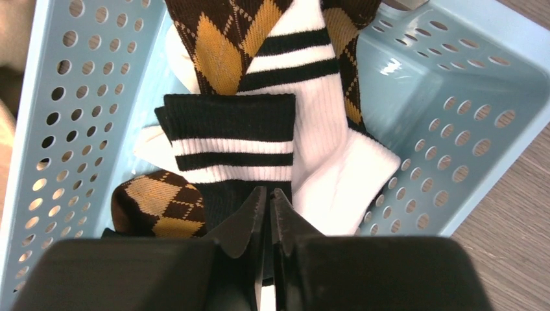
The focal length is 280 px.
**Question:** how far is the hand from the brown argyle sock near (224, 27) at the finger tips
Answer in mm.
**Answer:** 96 millimetres

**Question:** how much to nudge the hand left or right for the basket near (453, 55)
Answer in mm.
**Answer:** right: 92 millimetres

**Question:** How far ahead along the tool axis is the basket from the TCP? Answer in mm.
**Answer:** 43 millimetres

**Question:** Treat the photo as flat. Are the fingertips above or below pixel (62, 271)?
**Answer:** above

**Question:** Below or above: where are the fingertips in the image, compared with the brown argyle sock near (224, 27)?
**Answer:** below

